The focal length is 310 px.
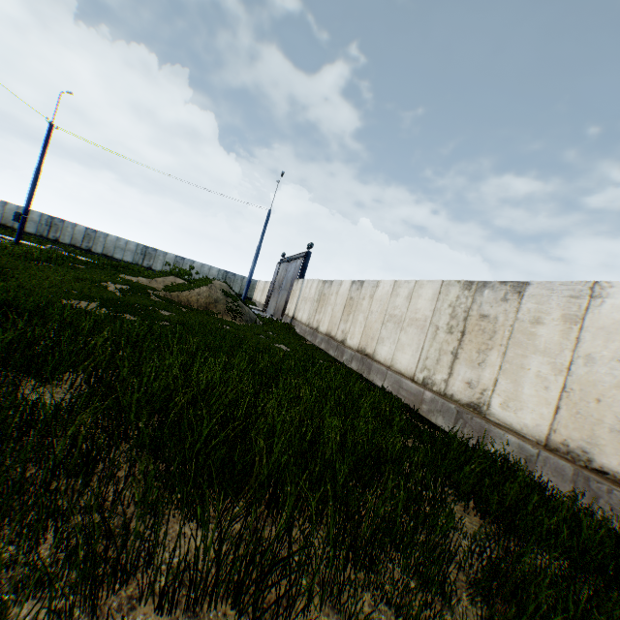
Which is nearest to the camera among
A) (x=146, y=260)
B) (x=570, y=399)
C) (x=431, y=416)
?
(x=570, y=399)

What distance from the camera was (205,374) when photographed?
4656mm

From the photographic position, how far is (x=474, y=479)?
4.59 meters

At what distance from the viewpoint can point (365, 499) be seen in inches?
124

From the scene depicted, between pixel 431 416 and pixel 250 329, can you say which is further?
pixel 250 329

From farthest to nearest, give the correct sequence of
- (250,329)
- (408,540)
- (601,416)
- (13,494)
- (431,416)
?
(250,329) → (431,416) → (601,416) → (408,540) → (13,494)

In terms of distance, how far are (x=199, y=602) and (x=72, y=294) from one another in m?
10.5

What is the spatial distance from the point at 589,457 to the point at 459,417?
2.43 metres

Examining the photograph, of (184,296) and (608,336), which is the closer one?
(608,336)

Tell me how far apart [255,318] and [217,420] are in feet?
51.0

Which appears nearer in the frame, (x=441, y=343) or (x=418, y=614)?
(x=418, y=614)

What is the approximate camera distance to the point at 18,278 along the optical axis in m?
9.51

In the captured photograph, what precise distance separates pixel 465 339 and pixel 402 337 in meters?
2.46

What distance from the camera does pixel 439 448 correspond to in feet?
18.4

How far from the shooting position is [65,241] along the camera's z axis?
3950 cm

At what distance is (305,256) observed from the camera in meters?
25.0

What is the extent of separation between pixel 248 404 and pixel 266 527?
1.95 meters

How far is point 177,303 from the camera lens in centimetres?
1566

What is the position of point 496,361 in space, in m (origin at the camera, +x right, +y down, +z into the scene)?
(3.92, 1.09, 6.52)

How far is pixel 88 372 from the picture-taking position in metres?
4.14

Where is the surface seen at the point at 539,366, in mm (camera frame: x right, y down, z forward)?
(4209, 1041, 5695)

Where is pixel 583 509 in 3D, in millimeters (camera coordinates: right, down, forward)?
(3738, 2719, 4234)

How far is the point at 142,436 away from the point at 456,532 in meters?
3.58
